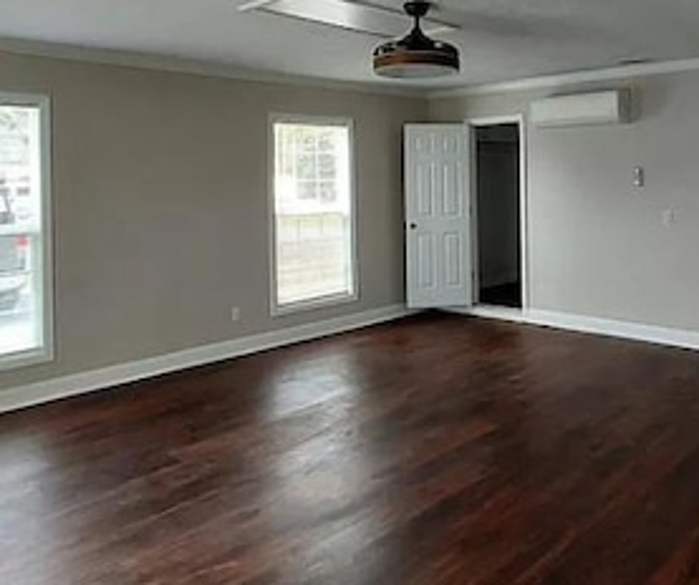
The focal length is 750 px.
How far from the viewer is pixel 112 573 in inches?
116

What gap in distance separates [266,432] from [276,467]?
580 millimetres

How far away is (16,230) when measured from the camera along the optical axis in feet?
17.5

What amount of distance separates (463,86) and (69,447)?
4.85 m

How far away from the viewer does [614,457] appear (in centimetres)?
362

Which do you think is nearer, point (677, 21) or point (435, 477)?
point (435, 477)

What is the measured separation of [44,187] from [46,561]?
9.75 feet

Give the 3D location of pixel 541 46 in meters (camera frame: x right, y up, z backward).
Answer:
(1.38, 1.75, -5.13)

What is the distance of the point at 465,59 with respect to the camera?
18.7ft

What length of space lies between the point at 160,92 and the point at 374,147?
2.21 meters

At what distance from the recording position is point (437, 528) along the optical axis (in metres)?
3.04

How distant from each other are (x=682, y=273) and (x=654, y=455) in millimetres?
2667

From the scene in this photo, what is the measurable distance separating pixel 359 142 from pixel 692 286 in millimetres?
3373

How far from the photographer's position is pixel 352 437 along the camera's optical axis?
4237 millimetres

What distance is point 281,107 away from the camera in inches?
262

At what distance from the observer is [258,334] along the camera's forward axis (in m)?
6.67

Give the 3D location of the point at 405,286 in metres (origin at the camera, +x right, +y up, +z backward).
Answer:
(0.62, 0.07, -7.77)

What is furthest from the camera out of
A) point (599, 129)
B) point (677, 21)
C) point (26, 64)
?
point (599, 129)

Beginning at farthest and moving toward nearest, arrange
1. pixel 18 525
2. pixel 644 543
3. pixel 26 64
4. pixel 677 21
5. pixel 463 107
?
1. pixel 463 107
2. pixel 26 64
3. pixel 677 21
4. pixel 18 525
5. pixel 644 543

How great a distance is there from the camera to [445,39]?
16.2 ft

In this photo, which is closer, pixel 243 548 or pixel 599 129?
pixel 243 548

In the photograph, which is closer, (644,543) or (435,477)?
(644,543)

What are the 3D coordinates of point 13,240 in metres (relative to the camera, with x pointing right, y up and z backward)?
(-2.10, 0.35, -5.33)
